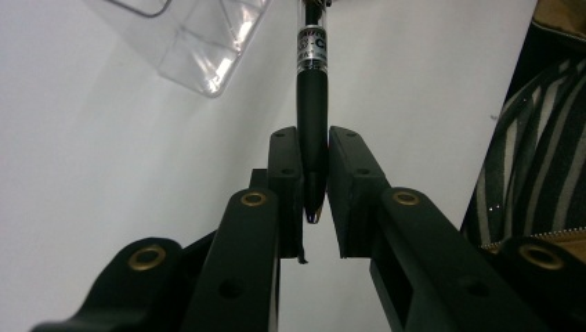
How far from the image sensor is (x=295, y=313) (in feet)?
0.71

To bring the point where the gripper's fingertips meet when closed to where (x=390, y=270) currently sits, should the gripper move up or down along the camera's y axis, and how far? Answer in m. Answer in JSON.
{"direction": "down", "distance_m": 0.031}

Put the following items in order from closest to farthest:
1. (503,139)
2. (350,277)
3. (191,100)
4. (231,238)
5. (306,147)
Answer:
1. (231,238)
2. (306,147)
3. (350,277)
4. (191,100)
5. (503,139)

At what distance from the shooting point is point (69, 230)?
0.23m

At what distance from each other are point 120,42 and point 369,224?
0.870 ft

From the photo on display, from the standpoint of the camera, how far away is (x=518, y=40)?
237 millimetres

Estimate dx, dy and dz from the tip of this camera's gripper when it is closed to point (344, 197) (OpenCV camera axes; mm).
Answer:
(10, 13, -24)

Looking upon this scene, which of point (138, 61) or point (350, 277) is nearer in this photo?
point (350, 277)

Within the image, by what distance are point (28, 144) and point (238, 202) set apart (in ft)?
0.86

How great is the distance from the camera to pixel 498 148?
0.28m

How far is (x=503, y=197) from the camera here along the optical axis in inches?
10.85

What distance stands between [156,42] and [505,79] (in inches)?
9.97

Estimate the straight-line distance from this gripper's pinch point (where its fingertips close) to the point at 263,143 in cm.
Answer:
13.0

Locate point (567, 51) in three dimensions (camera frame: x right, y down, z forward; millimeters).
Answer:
(267, -111, 290)

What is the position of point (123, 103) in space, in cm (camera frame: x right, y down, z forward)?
(-13.8, -5.2, 24.4)

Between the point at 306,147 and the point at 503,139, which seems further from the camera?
the point at 503,139

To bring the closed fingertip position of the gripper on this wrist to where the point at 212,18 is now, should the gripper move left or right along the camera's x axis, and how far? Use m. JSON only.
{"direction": "left", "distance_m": 0.054}

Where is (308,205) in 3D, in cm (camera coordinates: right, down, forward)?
(0.5, 1.3, 9.6)

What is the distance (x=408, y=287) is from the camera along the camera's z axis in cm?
6.8

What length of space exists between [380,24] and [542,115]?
175 mm

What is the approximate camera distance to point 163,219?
22.9 cm

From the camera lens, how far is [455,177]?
22.6 centimetres

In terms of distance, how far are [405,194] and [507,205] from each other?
0.843 ft

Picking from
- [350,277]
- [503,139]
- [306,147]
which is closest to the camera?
[306,147]

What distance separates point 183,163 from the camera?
0.769 feet

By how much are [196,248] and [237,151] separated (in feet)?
0.54
